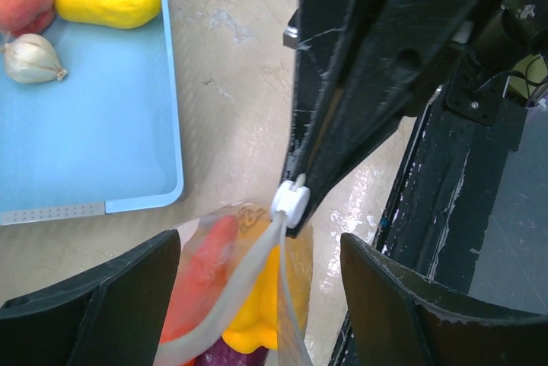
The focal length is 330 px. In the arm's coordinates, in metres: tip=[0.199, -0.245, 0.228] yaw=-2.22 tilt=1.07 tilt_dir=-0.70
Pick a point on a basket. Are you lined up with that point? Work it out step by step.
Basket: pixel (65, 146)
Going straight down, the gripper lands at: (248, 251)
Offset right in the image ≈ -0.201 m
Offset up in the image ≈ 0.109 m
Image right, in the arm's axes = (cos(yaw), sin(yaw)) = (cos(-2.22), sin(-2.22)) = (-0.605, -0.797)
Image up, in the arm's axes = (-sin(yaw), cos(yaw)) = (0.797, -0.605)
Move = offset right × image right + offset up × image up = -0.201 × (-0.605, -0.797) + 0.109 × (0.797, -0.605) = (0.208, 0.094) m
Target = tip + move = (0.199, -0.245) + (0.208, 0.094) = (0.407, -0.151) m
Length of the move = √(0.208² + 0.094²) = 0.228 m
Lined up (within 0.02 m)? 0.228 ≥ 0.02, so no
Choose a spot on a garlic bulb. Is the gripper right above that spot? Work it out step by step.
Garlic bulb: pixel (32, 64)
Going straight down, the gripper lands at: (248, 251)
Offset right in the image ≈ -0.225 m
Offset up in the image ≈ 0.183 m
Image right, in the arm's axes = (cos(yaw), sin(yaw)) = (cos(-2.22), sin(-2.22)) = (-0.605, -0.797)
Image up, in the arm's axes = (-sin(yaw), cos(yaw)) = (0.797, -0.605)
Move = offset right × image right + offset up × image up = -0.225 × (-0.605, -0.797) + 0.183 × (0.797, -0.605) = (0.282, 0.069) m
Target = tip + move = (0.199, -0.245) + (0.282, 0.069) = (0.481, -0.176) m
Length of the move = √(0.282² + 0.069²) = 0.290 m
Lined up (within 0.02 m)? 0.290 ≥ 0.02, so no
